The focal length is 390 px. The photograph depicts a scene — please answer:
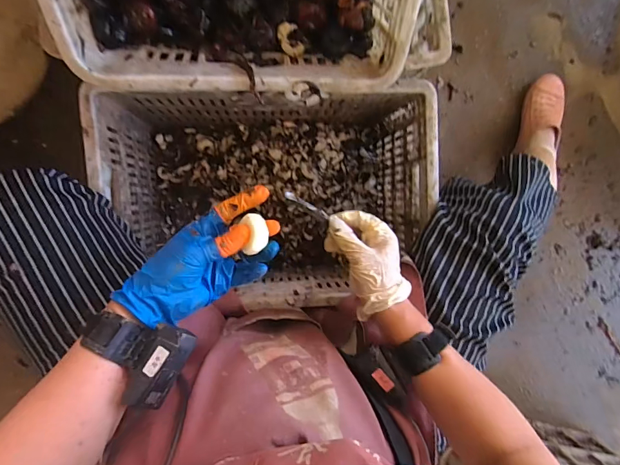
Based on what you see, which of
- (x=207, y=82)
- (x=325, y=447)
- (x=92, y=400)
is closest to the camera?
(x=325, y=447)

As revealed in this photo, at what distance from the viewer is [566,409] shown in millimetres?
913

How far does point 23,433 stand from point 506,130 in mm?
943

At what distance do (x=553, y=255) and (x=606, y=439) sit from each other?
49.6cm

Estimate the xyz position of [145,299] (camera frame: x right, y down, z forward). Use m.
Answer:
(-0.146, 0.060, 0.351)

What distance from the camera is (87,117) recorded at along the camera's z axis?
0.500m

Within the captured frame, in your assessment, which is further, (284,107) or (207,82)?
(284,107)

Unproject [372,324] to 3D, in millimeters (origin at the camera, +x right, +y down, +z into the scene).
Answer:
(77, 112, 470)

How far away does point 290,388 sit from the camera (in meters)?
0.378

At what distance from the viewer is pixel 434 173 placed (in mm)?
555

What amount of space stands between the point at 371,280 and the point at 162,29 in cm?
38.1

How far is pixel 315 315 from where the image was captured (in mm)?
545

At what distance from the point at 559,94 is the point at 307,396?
2.730 ft

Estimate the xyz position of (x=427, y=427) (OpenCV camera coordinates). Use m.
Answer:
(0.138, 0.230, 0.446)

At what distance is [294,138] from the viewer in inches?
27.66

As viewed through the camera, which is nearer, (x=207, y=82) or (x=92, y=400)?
(x=92, y=400)

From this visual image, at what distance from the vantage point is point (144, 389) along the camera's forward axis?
31.9 cm

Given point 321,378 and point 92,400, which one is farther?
point 321,378

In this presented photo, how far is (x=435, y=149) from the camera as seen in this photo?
552 mm

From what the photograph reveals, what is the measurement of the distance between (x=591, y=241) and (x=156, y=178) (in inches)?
38.75

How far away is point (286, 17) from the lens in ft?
1.501

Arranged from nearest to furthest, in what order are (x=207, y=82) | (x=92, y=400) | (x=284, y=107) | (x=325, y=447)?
(x=325, y=447) < (x=92, y=400) < (x=207, y=82) < (x=284, y=107)

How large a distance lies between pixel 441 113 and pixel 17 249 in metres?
0.779
